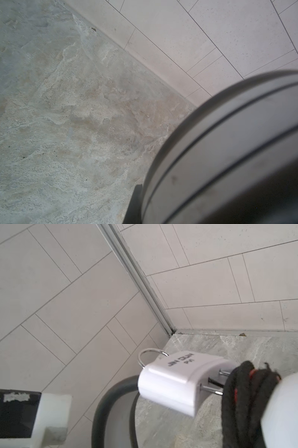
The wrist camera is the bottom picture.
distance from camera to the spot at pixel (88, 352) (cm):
64.0
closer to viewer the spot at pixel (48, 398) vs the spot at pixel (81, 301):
spot at pixel (48, 398)
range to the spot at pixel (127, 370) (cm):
71.2
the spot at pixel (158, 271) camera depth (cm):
66.0
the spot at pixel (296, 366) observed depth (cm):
38.9
